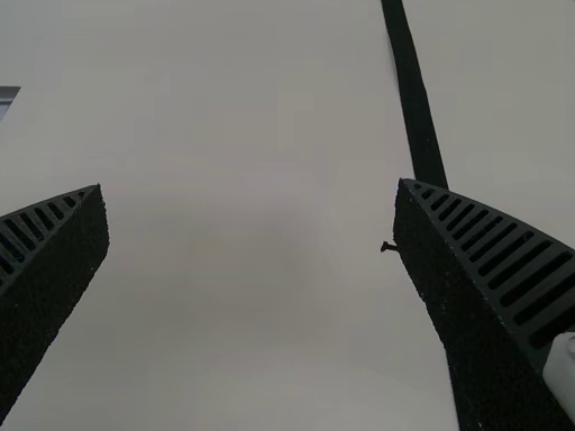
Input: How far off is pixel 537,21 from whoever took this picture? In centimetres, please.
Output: ~47.6 cm.
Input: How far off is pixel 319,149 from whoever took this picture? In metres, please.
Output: ~0.362 m.
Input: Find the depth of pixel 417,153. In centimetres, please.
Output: ~36.1 cm.
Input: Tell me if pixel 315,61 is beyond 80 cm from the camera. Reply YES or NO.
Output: NO.
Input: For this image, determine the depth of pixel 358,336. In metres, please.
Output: ~0.274 m.
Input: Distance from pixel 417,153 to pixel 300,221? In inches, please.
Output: ~4.7 in.
